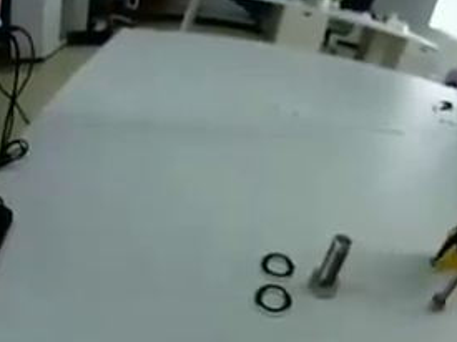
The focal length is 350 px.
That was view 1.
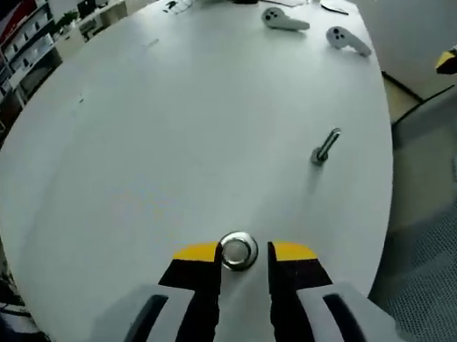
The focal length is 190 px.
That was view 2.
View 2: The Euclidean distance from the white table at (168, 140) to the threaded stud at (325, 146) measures 19 centimetres.
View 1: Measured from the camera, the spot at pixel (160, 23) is 432 centimetres away.
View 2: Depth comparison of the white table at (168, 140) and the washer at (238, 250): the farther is the white table.
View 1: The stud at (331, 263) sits 31 centimetres from the camera.
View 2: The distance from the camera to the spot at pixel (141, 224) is 19 centimetres.
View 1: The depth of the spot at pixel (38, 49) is 285 centimetres.
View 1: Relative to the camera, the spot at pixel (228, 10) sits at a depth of 493 centimetres.
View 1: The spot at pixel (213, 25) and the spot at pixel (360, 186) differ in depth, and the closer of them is the spot at pixel (360, 186).
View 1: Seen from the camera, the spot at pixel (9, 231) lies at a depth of 35 centimetres.
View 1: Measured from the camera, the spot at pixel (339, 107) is 77 centimetres away.
